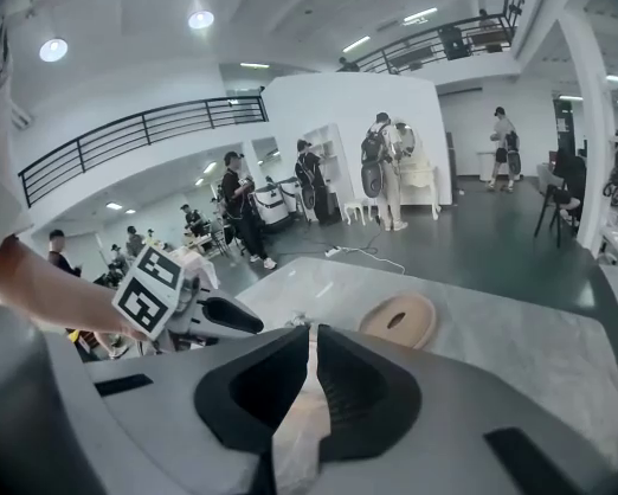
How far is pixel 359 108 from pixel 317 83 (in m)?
1.033

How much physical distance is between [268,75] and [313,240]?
5924mm

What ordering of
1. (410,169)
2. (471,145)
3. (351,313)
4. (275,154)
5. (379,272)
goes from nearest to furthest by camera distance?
(351,313) < (379,272) < (410,169) < (471,145) < (275,154)

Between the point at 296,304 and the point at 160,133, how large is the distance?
4423mm

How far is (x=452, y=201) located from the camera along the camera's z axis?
2688 millimetres

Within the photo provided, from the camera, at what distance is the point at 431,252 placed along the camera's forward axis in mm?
1768

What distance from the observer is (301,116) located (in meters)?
3.251

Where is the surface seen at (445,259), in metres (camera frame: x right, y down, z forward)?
(1.423, 0.151, 1.589)

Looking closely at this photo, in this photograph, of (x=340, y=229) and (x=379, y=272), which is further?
(x=340, y=229)

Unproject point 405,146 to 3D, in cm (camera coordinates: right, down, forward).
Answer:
(157.8, -164.3, 243.0)

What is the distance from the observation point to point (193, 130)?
3011mm

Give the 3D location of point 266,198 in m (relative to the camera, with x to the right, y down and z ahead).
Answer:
(-0.916, -1.056, 3.730)

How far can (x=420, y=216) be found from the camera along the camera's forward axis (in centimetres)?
261.0

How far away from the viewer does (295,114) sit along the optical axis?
329.6cm

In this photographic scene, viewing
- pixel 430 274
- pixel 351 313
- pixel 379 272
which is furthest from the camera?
pixel 430 274

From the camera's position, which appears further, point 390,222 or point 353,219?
point 353,219

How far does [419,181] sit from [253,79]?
241.64 inches

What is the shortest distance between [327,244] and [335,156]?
5.777 ft

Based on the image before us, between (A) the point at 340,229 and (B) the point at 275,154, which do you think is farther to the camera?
(B) the point at 275,154

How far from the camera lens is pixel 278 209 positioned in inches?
156.15

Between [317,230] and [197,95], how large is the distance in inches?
163.97

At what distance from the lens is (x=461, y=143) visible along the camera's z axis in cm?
321.2

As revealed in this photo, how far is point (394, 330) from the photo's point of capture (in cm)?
39.3
